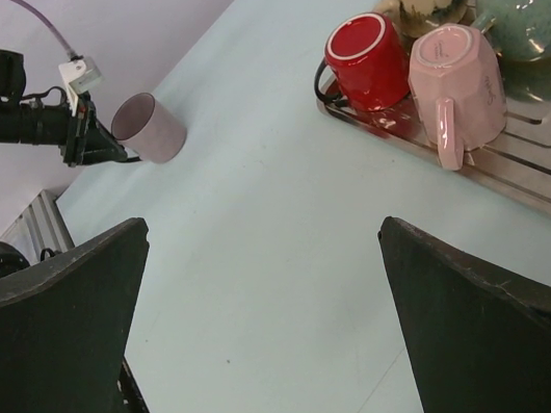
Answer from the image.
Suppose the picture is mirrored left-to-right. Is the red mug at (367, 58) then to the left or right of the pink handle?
right
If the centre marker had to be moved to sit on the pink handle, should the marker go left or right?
right
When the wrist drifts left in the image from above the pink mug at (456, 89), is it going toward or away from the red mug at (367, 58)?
toward
